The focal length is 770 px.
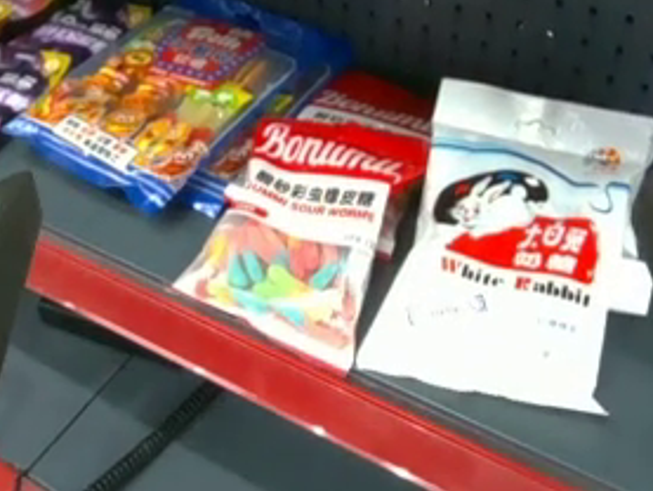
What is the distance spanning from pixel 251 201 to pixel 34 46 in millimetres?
313

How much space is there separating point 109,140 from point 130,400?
17.51 inches

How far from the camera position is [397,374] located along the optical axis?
0.45 metres

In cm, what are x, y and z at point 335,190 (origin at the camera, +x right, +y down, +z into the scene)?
(0.5, -3.6, 50.5)

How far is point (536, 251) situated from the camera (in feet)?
1.56

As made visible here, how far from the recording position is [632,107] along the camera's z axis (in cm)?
59.4

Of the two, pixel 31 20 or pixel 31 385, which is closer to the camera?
pixel 31 20

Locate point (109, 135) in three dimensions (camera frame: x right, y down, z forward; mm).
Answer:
(-161, -81, 559)

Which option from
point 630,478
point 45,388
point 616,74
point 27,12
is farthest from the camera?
point 45,388

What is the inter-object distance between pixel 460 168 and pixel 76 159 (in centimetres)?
27.3

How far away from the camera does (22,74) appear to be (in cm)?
64.8

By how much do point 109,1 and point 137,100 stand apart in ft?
0.67

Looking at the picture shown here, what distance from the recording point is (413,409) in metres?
0.45

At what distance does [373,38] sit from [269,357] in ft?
1.04

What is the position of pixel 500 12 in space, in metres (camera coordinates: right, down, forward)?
(0.132, -0.176, 0.592)

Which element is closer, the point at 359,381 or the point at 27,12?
the point at 359,381

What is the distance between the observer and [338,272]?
1.571 ft

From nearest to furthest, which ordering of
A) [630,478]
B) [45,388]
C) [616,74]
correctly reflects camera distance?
[630,478] → [616,74] → [45,388]

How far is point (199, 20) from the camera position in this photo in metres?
0.66

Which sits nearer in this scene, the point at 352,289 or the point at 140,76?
the point at 352,289

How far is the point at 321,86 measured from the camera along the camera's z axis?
2.108 ft

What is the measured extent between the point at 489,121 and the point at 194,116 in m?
0.22

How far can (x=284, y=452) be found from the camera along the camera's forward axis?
2.856 ft
